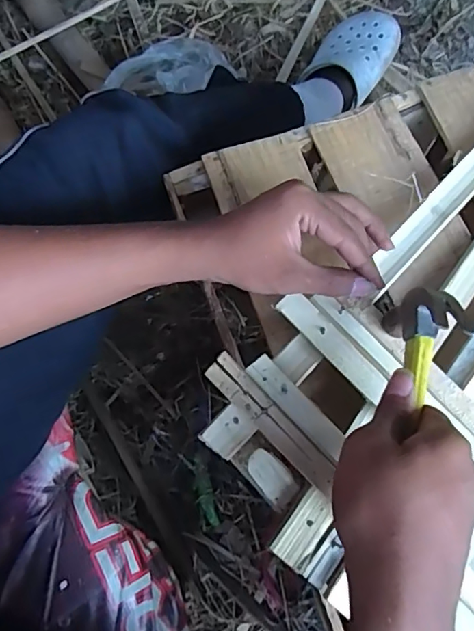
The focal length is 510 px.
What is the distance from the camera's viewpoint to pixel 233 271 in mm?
370

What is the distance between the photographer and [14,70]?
87.0cm

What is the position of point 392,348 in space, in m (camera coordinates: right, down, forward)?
(0.118, 0.024, 0.387)

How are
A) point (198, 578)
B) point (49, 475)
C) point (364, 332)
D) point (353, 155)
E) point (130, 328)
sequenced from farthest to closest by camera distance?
point (130, 328)
point (198, 578)
point (49, 475)
point (353, 155)
point (364, 332)

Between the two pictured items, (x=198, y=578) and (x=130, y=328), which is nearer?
(x=198, y=578)

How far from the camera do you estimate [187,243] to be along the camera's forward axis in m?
0.369

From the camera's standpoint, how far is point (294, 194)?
35.0 cm

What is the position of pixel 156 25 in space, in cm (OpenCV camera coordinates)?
(-14.3, -51.6, 88.3)

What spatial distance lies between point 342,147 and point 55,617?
492mm

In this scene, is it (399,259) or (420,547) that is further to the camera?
(399,259)

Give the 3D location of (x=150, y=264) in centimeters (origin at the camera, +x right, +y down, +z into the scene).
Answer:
(-6.1, -3.8, 37.3)

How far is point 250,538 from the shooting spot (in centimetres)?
72.8

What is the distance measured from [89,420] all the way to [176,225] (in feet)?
1.534

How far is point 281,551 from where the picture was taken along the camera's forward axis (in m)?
0.355

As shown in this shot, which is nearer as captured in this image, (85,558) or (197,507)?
(85,558)

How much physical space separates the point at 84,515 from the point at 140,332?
0.332m

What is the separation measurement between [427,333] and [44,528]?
1.286ft

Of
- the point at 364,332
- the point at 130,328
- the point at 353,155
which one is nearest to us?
the point at 364,332

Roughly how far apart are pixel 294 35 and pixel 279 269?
690mm

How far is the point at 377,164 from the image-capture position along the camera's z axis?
0.459m

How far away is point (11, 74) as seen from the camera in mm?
868

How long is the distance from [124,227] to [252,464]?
0.633 ft

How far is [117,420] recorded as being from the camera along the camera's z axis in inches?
30.23
